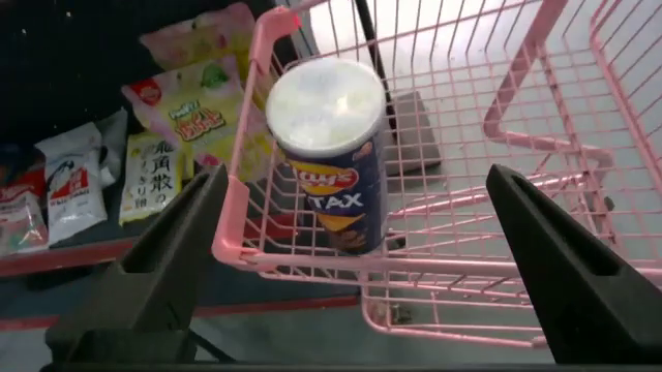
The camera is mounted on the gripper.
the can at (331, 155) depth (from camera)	7.1in
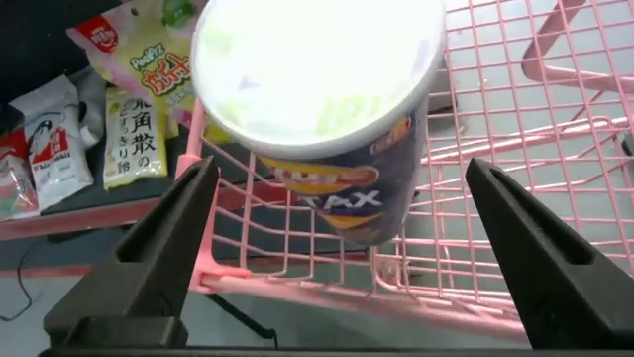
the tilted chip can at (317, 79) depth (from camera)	3.0in
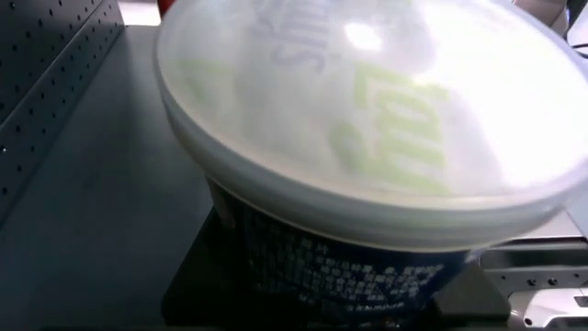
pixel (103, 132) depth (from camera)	12.5in
